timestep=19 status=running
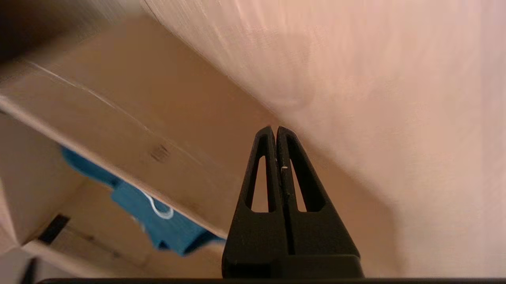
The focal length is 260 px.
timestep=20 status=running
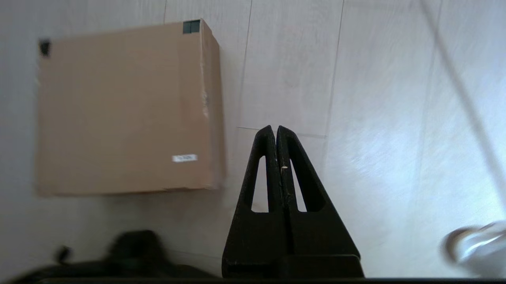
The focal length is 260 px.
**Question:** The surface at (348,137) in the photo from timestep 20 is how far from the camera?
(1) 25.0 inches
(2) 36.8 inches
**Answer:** 1

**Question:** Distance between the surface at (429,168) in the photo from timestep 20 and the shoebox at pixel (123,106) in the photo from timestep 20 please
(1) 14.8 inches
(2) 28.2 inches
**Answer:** 2

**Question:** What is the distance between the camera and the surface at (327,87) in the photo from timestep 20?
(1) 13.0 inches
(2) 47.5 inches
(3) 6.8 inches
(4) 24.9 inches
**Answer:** 4

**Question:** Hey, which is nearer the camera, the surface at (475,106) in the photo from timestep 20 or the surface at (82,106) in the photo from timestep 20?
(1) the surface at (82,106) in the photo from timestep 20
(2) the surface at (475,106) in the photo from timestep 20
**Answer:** 1

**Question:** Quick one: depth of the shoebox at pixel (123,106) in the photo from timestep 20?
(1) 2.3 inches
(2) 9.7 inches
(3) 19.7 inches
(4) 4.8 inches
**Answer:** 3

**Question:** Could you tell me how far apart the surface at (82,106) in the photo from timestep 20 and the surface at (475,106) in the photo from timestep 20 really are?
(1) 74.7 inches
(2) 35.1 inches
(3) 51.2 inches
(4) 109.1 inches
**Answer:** 2

